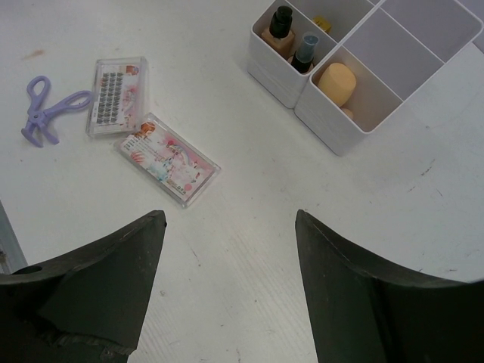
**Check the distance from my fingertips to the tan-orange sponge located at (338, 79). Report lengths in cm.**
roughly 24.8cm

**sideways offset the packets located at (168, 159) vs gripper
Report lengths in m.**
Just about 0.082m left.

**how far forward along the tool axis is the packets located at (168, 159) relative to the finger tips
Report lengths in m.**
0.163m ahead.

